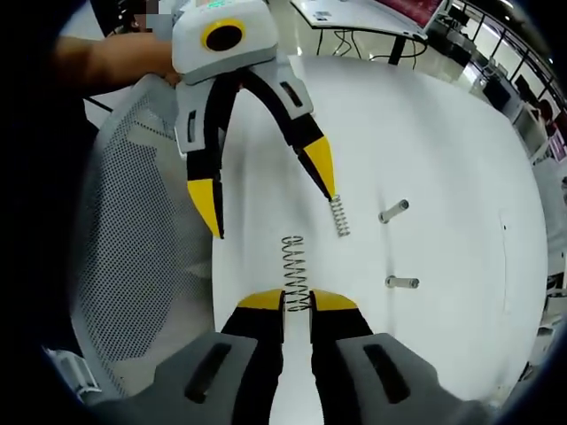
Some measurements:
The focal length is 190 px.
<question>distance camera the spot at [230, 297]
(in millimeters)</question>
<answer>Somewhere near 208 millimeters.</answer>
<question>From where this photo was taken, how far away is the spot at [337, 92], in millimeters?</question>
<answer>Close to 312 millimeters.</answer>
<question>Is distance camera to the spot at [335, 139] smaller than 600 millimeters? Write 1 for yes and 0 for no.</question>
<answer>1</answer>
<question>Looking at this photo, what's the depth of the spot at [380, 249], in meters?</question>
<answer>It's about 0.219 meters away.</answer>
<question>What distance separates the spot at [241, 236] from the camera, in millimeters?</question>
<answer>231 millimeters, roughly.</answer>
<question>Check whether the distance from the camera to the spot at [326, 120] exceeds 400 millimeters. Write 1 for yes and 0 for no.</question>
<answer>0</answer>
